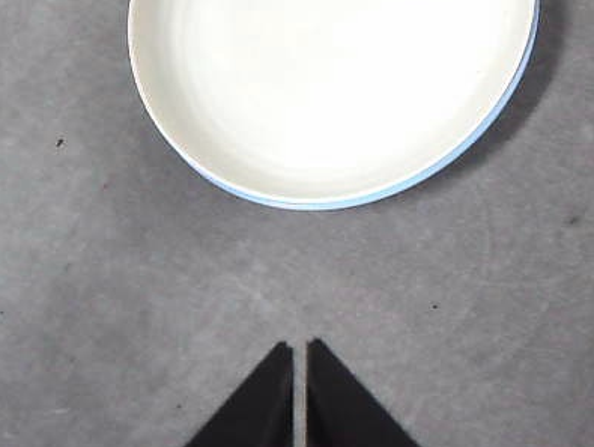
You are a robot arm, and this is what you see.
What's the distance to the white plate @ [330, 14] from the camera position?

35.5 cm.

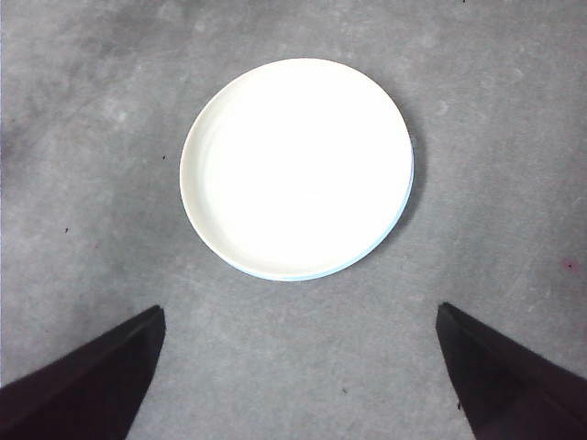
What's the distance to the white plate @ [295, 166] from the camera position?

38.4 cm.

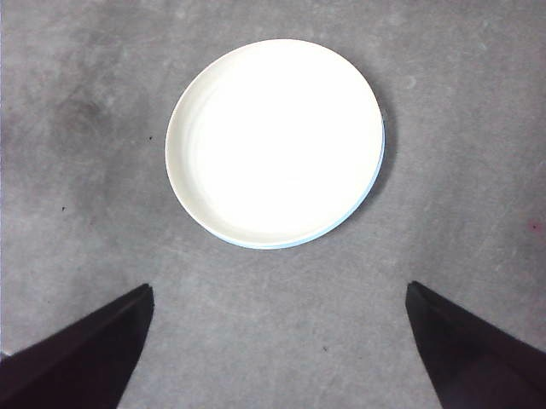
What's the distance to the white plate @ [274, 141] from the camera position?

37.9 cm.

